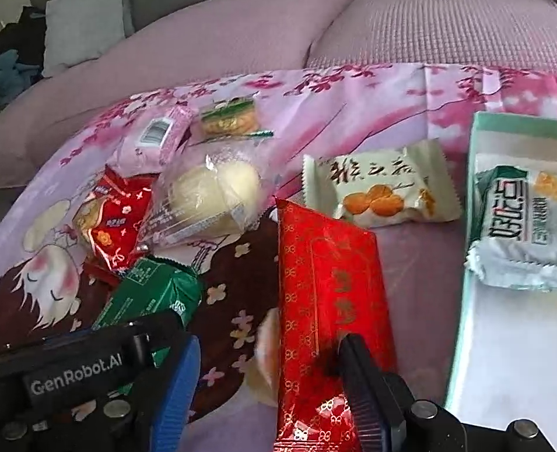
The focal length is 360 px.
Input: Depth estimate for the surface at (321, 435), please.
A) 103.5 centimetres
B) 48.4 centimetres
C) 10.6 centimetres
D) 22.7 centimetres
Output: C) 10.6 centimetres
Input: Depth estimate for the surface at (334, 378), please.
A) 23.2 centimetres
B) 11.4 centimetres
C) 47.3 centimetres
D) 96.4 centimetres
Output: B) 11.4 centimetres
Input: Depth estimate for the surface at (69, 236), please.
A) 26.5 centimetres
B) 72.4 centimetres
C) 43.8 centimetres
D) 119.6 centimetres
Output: A) 26.5 centimetres
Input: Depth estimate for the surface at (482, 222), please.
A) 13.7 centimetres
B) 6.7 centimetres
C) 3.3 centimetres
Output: A) 13.7 centimetres
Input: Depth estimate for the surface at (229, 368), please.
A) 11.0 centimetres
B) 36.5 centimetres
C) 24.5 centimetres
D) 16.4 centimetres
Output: D) 16.4 centimetres
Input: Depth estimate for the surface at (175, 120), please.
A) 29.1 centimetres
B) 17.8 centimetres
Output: A) 29.1 centimetres
